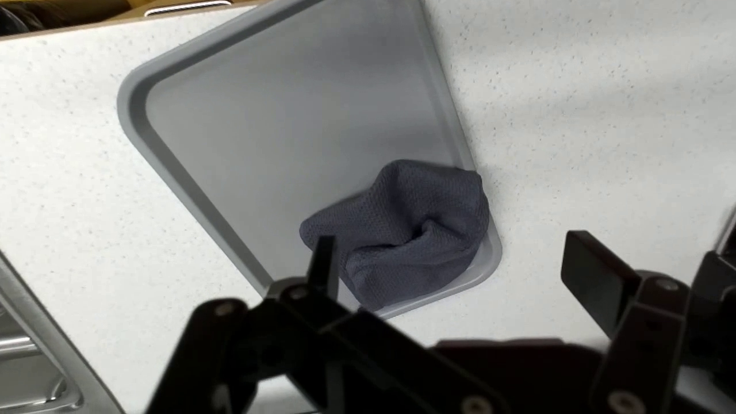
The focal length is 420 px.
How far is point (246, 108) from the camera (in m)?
0.41
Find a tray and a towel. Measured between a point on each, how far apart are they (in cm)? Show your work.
Tray: pixel (259, 126), depth ≈ 42.2 cm
Towel: pixel (414, 224), depth ≈ 49.8 cm
Offset in the image plane ≈ 19.1 cm
Depth offset = 49.8 − 42.2 = 7.6 cm
Straight-line distance = √(offset in the image plane² + depth offset²) = √(19.1² + 7.6²) = 20.6 cm
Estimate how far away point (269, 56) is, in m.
0.39
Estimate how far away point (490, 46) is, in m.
0.40
